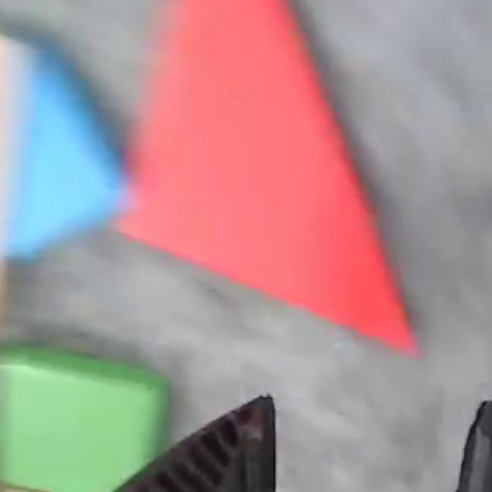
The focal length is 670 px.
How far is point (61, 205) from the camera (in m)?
0.142
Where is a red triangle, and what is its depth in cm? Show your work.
Position in the image: (259, 195)
Endpoints: (117, 222), (340, 138)
Size in the image = sqrt((340 - 117)**2 + (222 - 138)**2) = 238 px
Real size ~ 5.2 cm
Depth = focal length * real size / size in the image = 670 * 5.2 / 238 = 14.6 cm
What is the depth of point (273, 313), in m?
0.159
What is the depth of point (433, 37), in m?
0.139
